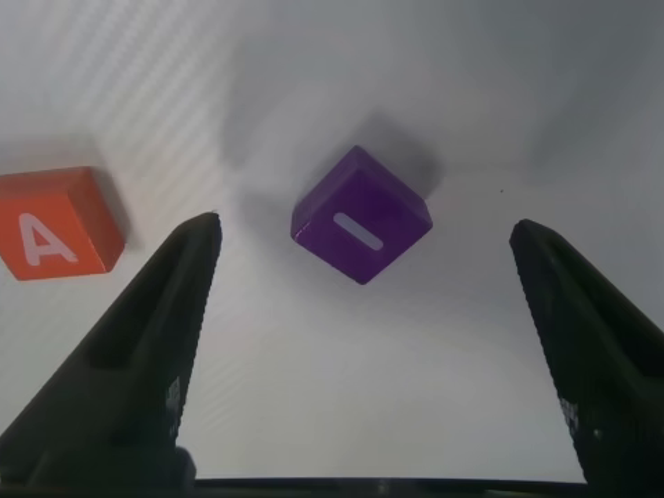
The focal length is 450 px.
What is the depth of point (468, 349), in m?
0.18
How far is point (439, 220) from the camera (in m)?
0.14
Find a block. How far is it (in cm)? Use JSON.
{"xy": [358, 222], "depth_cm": 12.7}
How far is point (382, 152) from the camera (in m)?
0.13
